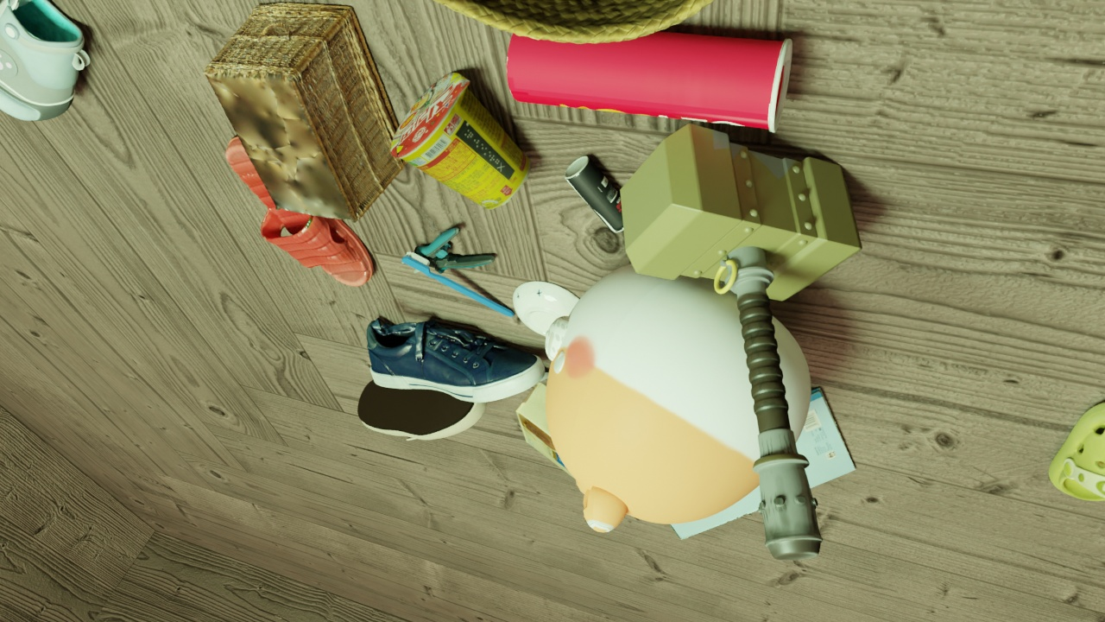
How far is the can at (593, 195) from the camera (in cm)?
79.7
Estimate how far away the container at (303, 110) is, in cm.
80.0
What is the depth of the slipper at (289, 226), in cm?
101.5
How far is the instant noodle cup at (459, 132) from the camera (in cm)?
77.9
